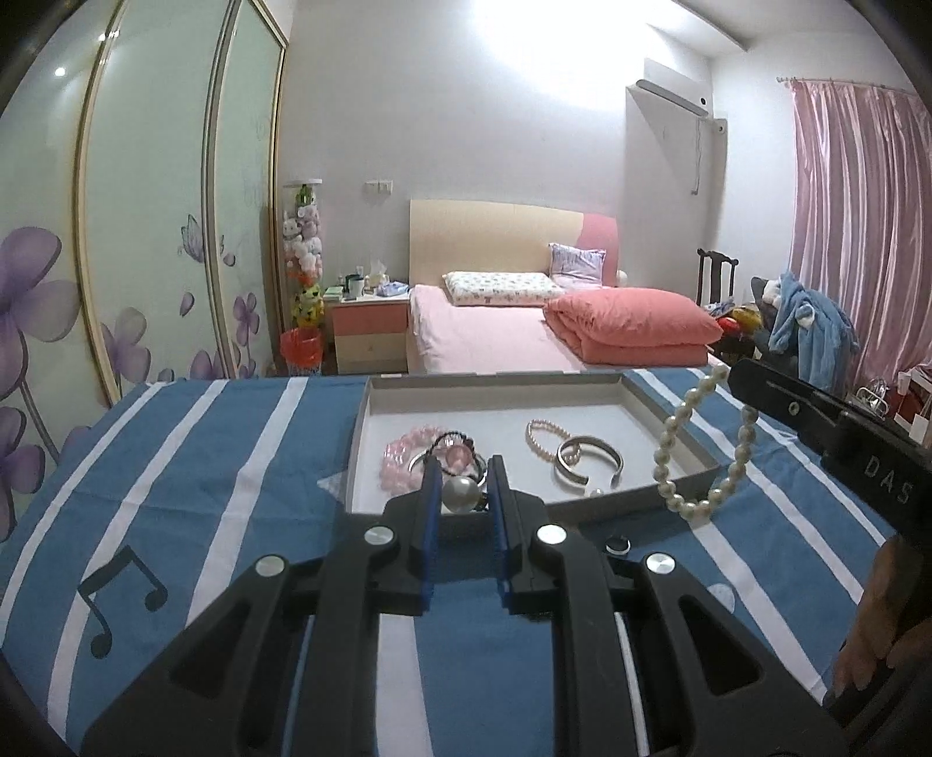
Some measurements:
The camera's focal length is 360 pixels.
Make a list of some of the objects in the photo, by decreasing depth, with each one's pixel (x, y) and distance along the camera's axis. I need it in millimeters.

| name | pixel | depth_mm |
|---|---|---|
| white patterned pillow | [465, 288] | 1897 |
| pink folded quilt | [615, 326] | 1239 |
| white tray | [495, 411] | 405 |
| silver ring | [561, 464] | 307 |

